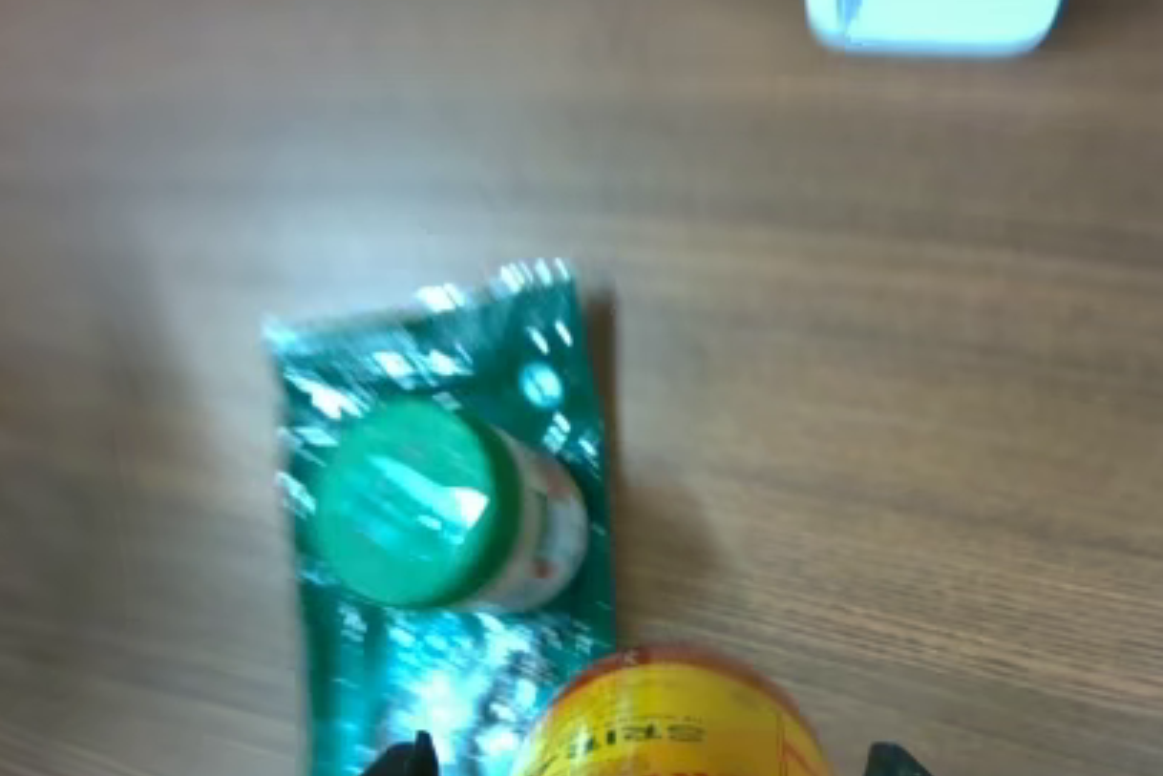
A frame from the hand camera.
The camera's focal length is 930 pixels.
viewer distance to the jar at pixel x=448, y=508: 0.284 meters
the jar at pixel x=448, y=508 aperture needed: 0.061 meters
the jar at pixel x=448, y=508 estimated length: 0.092 meters
